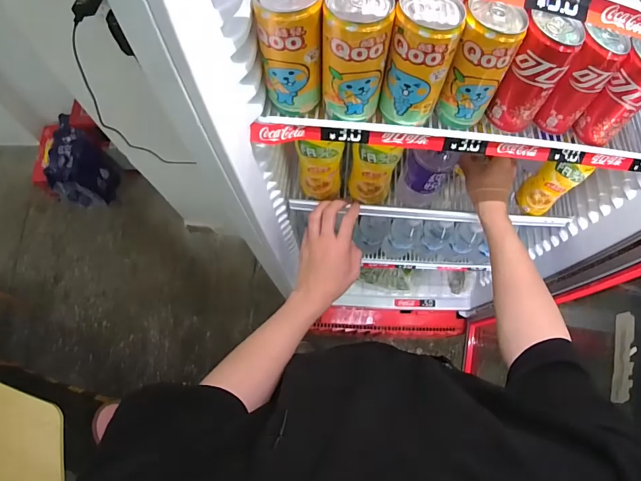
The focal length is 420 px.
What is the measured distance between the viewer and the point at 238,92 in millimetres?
334

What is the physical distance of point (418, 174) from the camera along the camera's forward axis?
0.548 metres

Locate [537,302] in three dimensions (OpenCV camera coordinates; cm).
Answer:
(27.1, 8.7, 46.9)

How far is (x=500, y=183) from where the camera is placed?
570 mm

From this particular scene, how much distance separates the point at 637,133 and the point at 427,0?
14.06 inches

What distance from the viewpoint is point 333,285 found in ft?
1.947

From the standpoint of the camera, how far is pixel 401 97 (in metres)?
0.351

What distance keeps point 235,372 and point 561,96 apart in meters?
0.480

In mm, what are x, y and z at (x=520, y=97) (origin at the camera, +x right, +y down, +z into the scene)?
(200, -137, 360)

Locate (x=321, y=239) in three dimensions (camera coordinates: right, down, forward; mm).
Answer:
(2, -2, 601)

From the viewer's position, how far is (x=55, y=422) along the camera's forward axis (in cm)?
79.3

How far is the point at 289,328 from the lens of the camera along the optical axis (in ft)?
1.785

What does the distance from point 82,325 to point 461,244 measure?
1.569 metres

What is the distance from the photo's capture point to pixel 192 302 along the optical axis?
5.210 ft

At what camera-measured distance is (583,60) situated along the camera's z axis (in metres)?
0.291

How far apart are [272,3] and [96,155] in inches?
58.77
